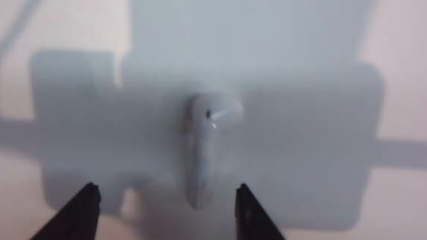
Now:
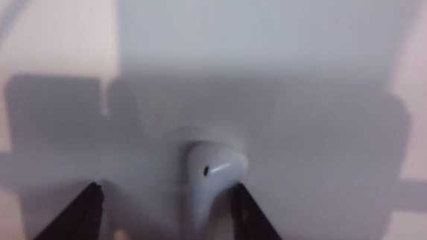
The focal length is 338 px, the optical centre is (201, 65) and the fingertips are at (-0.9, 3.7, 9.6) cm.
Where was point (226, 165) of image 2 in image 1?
[225, 112]
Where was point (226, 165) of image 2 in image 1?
[225, 112]
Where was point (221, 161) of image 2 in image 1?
[220, 107]
